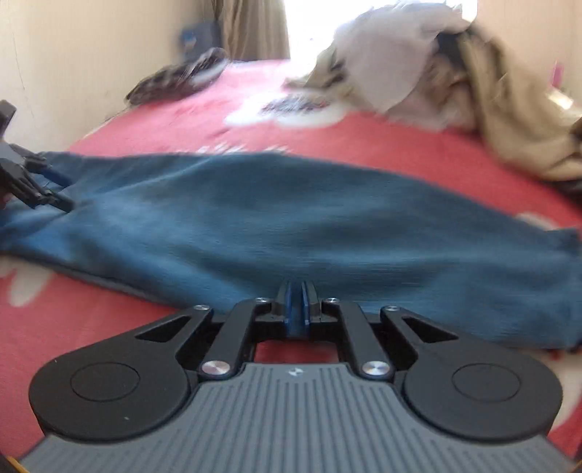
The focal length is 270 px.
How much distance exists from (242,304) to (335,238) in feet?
0.275

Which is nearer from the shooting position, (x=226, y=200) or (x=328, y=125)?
(x=226, y=200)

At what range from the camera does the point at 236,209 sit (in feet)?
0.614

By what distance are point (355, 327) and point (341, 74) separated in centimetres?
51.4

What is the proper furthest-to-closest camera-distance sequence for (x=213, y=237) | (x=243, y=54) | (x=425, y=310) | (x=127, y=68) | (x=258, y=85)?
(x=243, y=54), (x=127, y=68), (x=258, y=85), (x=213, y=237), (x=425, y=310)

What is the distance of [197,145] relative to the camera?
342 millimetres

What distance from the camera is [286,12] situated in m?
1.352

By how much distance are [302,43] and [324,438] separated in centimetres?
237.9

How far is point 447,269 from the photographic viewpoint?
0.141 meters

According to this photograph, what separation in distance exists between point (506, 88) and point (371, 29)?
0.783ft

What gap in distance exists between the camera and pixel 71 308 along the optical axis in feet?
0.469

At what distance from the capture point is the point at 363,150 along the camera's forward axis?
0.292m

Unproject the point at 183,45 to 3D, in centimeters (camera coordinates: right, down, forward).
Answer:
(-76.6, -126.7, 140.5)

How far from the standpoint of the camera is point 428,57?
12.47 inches

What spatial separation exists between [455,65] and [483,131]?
11.6 cm

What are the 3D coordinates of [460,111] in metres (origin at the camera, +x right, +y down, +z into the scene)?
(0.251, -0.185, 0.331)

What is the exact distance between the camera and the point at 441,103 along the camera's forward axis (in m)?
0.347

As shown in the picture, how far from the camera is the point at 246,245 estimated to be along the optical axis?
0.530ft

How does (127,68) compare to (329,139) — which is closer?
(329,139)

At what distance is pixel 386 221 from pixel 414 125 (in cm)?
26.0

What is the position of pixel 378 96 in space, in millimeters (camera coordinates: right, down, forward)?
(125, -206, 364)

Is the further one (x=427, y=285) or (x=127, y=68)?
(x=127, y=68)

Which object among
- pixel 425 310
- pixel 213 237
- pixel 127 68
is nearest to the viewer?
pixel 425 310
